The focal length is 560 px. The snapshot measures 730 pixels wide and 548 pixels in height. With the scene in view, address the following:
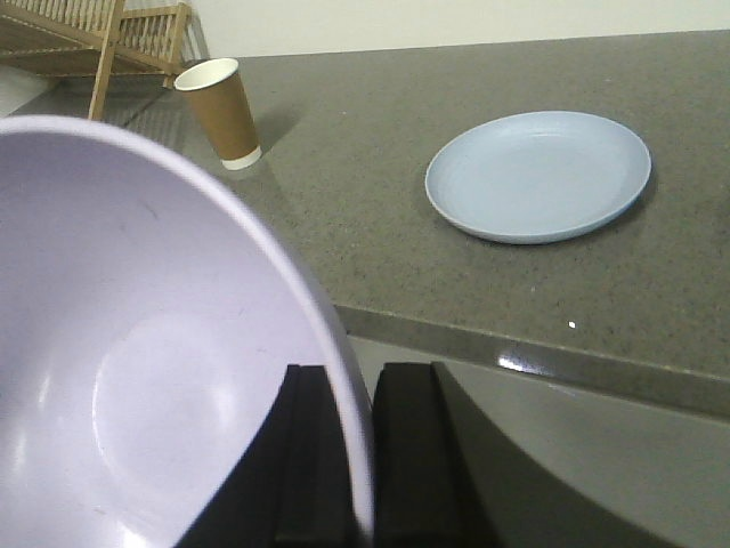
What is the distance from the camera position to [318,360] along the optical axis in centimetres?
13.5

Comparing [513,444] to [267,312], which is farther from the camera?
[267,312]

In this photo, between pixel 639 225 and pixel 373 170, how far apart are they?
322mm

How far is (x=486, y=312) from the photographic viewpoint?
0.50 meters

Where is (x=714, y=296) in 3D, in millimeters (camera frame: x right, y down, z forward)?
(283, 31, 459)

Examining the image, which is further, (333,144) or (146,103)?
(146,103)

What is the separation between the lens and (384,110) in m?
0.85

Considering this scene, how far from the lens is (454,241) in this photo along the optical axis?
1.899 ft

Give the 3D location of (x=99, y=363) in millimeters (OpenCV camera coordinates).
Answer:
(-77, 31, 165)

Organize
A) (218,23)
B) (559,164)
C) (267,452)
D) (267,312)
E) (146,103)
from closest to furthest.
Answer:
1. (267,452)
2. (267,312)
3. (559,164)
4. (146,103)
5. (218,23)

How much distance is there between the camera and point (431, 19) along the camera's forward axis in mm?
973

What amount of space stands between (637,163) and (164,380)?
1.830 ft

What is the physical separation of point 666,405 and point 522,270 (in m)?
0.16

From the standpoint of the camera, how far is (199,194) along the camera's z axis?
0.13 m

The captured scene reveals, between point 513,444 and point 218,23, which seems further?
point 218,23

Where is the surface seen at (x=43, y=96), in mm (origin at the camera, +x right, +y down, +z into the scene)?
(-713, -359, 1268)

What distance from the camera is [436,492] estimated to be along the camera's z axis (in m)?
0.08

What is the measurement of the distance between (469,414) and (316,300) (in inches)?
1.28

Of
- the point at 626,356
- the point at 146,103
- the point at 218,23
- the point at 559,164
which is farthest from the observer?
the point at 218,23

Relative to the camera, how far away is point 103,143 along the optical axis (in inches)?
4.42

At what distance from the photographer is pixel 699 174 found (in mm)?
576

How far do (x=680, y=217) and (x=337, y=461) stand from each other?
54.6 centimetres

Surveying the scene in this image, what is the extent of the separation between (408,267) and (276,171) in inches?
11.92
